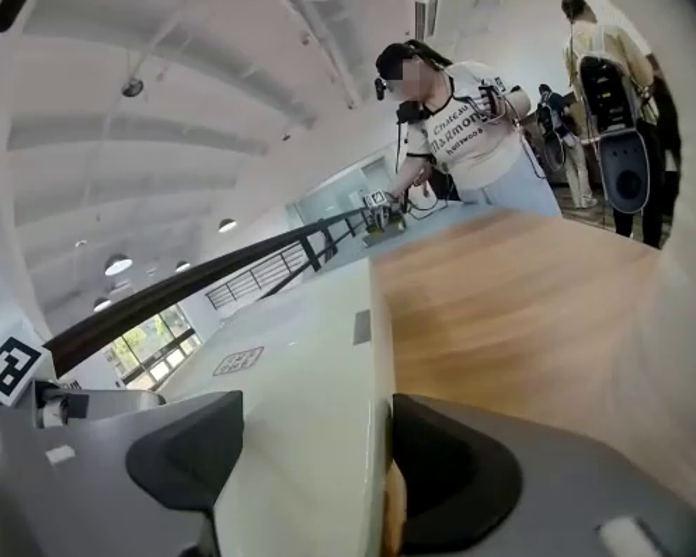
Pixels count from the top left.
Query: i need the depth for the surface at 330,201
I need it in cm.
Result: 635.7
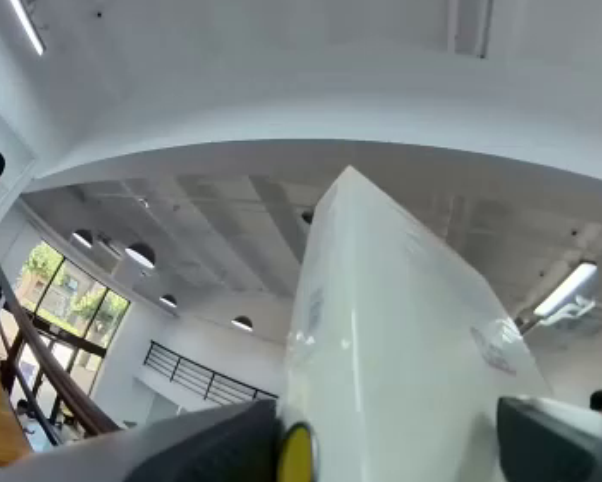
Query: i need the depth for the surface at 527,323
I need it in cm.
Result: 244.8
